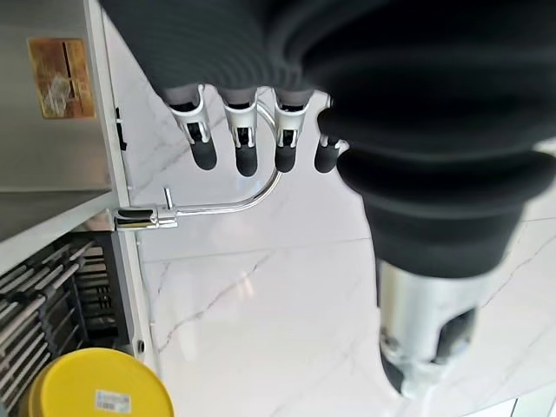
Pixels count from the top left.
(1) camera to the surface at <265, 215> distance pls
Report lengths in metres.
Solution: 0.662 metres
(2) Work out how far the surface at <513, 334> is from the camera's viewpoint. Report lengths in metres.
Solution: 1.016 metres
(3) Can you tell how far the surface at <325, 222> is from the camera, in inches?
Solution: 28.0 inches
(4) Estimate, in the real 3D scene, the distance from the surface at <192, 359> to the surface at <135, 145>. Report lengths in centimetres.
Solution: 53.9 centimetres
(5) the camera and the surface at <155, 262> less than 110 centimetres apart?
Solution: yes
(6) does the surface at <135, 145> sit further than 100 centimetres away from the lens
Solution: no
